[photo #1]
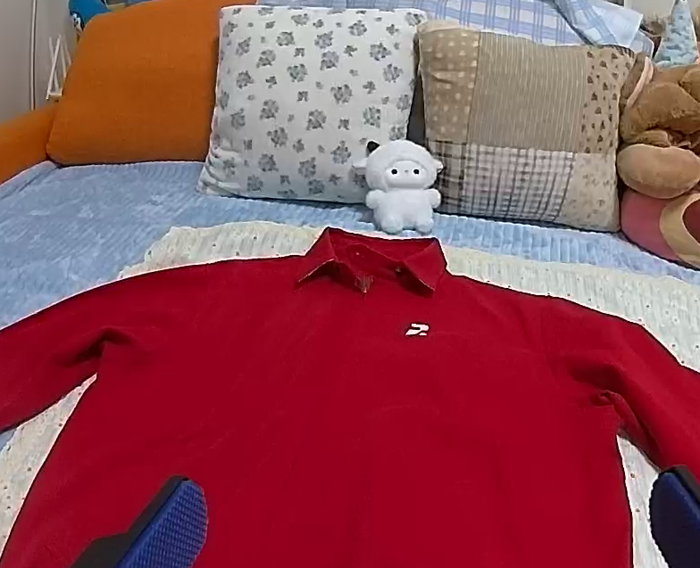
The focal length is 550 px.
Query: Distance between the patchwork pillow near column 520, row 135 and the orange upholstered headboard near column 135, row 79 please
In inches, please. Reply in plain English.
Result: Close to 33.9 inches.
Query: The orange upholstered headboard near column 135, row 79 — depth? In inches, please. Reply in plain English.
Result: Depth: 45.3 inches.
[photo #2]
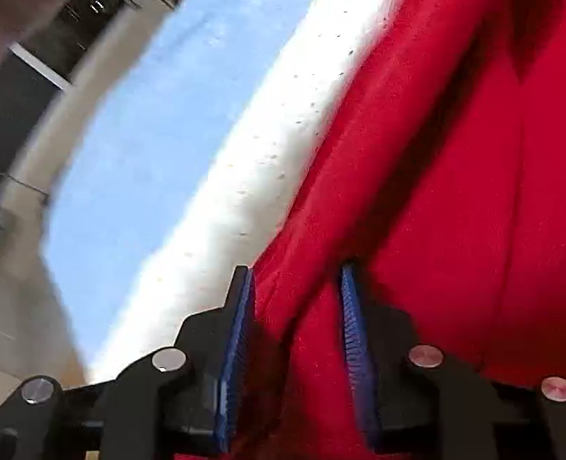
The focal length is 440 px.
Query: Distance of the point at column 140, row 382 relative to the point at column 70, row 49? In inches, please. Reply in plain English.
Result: approx 110.6 inches
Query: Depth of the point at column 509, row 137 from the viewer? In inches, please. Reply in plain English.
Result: Its depth is about 5.2 inches.
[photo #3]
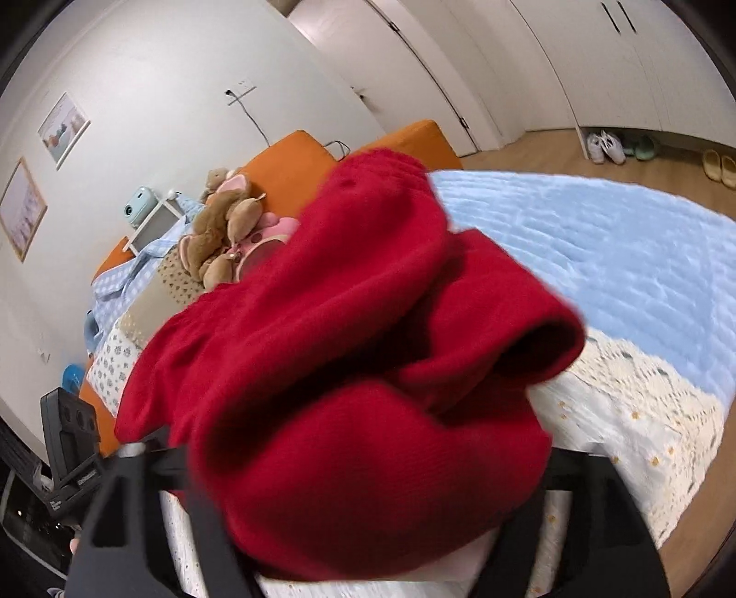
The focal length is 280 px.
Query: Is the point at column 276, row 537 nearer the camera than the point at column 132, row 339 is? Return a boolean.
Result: true
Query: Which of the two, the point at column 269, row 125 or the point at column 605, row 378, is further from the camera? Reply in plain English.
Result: I think the point at column 269, row 125.
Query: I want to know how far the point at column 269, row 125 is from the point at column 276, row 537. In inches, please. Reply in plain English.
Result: 59.5 inches
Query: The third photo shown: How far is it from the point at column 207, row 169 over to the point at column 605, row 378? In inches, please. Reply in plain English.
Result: Approximately 58.6 inches.
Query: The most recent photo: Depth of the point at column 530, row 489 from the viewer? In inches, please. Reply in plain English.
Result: About 1.8 inches from the camera.
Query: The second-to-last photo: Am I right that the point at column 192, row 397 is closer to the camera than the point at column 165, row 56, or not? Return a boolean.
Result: true
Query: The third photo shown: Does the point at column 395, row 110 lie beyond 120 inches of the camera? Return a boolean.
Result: false
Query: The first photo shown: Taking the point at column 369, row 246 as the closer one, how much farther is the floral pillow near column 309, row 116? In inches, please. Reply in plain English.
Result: Close to 6.7 inches.
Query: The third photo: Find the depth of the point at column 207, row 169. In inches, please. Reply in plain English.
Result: It's roughly 42.4 inches from the lens.
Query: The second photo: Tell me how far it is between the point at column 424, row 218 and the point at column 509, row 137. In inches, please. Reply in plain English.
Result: Around 1.8 inches, point to point.
